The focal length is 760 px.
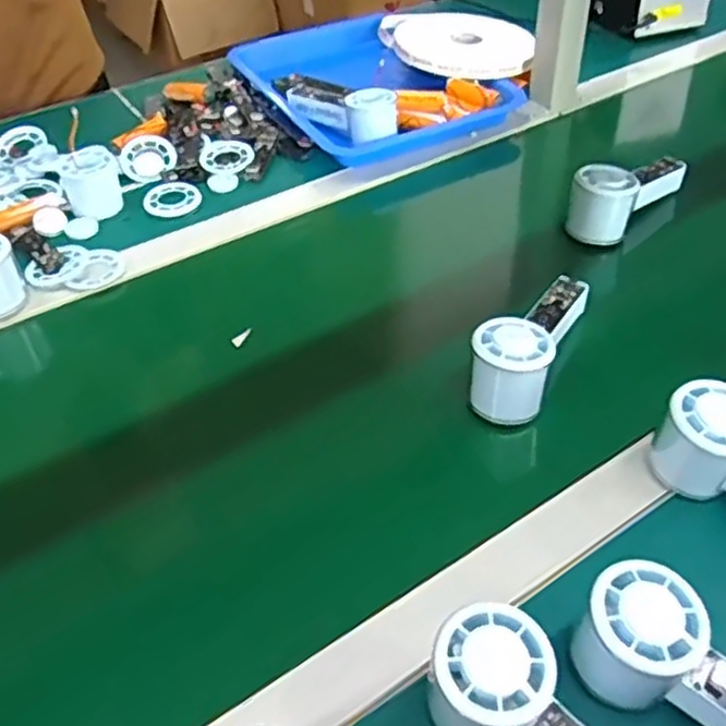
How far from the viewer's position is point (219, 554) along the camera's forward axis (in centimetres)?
130.8

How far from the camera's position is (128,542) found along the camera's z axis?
125.4 centimetres

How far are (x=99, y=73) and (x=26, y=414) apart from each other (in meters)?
0.532

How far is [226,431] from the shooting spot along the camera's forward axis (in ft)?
4.282

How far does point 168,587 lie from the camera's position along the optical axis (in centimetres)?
126.9

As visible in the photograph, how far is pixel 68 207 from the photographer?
2.507 ft

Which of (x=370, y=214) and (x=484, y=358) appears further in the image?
(x=370, y=214)

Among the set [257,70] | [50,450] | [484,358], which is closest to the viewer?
[484,358]

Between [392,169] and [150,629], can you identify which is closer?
[392,169]

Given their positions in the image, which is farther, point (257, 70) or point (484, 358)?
point (257, 70)

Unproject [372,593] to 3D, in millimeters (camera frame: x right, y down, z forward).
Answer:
(16, 396, 1337)

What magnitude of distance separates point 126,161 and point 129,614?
0.745 metres

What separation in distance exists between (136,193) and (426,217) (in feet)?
1.389

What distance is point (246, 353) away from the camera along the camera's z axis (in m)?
1.274

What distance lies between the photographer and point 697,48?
109.5cm

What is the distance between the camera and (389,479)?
131.8cm

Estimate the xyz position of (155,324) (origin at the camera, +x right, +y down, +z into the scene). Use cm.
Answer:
(-33.4, -6.3, 123.2)

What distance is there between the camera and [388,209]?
3.530 ft

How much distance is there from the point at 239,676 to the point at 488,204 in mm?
851

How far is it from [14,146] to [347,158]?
36.0 cm

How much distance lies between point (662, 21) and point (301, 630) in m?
1.098

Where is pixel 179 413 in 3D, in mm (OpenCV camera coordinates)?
(-307, 84, 1286)

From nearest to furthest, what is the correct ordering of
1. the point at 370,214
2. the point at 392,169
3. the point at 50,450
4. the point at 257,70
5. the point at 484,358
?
the point at 484,358 → the point at 392,169 → the point at 257,70 → the point at 370,214 → the point at 50,450
